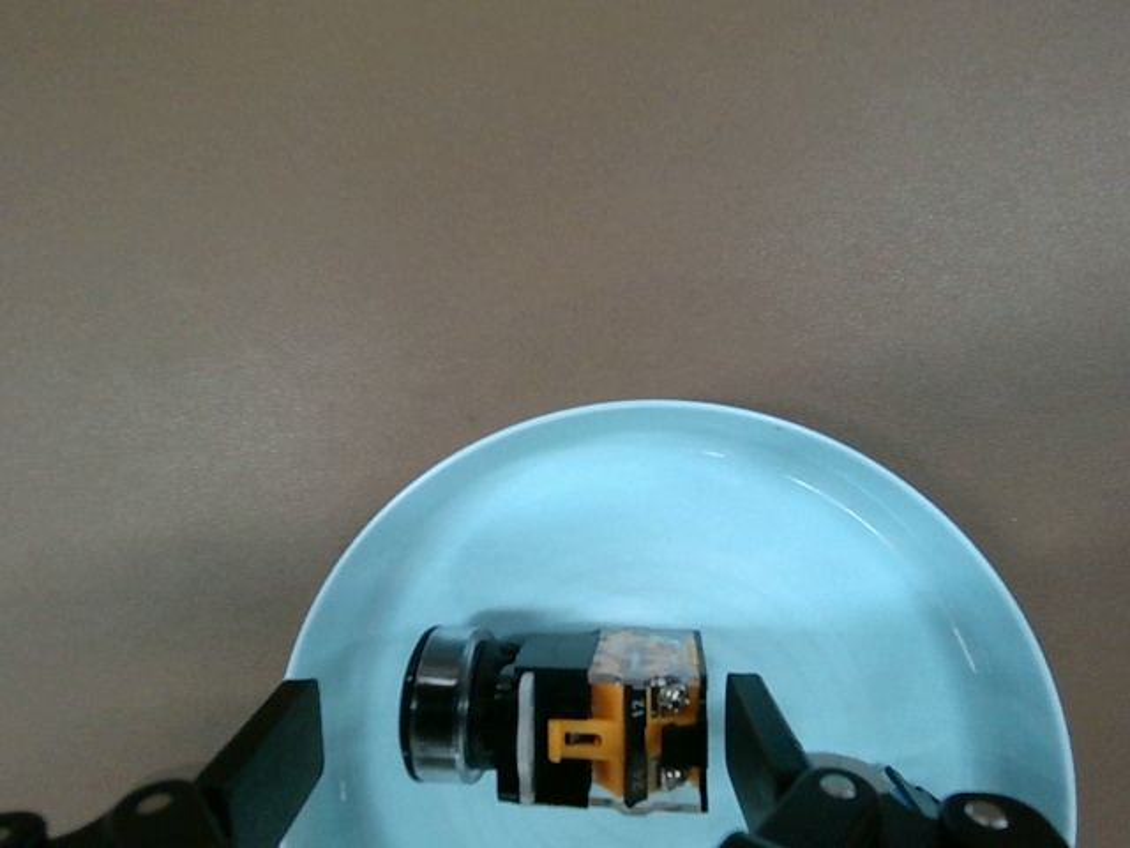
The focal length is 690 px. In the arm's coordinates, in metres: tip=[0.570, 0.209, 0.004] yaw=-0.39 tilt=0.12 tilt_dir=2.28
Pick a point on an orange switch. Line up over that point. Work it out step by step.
Orange switch: pixel (565, 726)
Going straight down, the gripper lands at: (527, 690)
Error right in the image ≈ 0.012 m
Error up in the image ≈ 0.000 m
Image right, in the arm's axes = (cos(yaw), sin(yaw)) = (cos(-0.39), sin(-0.39)) = (0.925, -0.380)
Image up, in the arm's axes = (-sin(yaw), cos(yaw)) = (0.380, 0.925)
Move = error right × image right + error up × image up = 0.012 × (0.925, -0.380) + 0.000 × (0.380, 0.925) = (0.011, -0.005) m
Target = tip + move = (0.570, 0.209) + (0.011, -0.005) = (0.581, 0.204) m
Length of the move = √(0.011² + (-0.005)²) = 0.012 m
Lined up already (within 0.02 m)? 0.012 < 0.02, so yes
